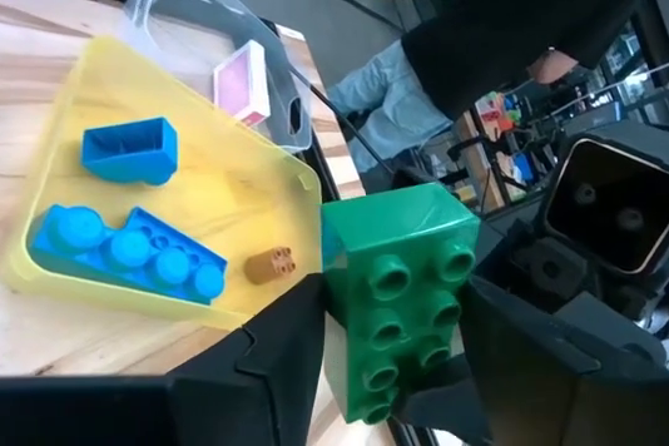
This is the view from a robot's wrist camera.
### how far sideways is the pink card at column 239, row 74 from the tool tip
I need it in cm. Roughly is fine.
left by 14

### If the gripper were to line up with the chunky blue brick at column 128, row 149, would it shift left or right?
left

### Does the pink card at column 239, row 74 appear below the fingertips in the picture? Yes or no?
No

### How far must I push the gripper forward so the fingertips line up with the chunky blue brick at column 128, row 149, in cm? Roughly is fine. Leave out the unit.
22

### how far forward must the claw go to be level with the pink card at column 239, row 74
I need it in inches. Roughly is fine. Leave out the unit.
15

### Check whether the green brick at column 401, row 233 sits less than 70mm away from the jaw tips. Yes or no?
Yes

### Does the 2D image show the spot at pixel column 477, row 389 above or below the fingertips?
Below

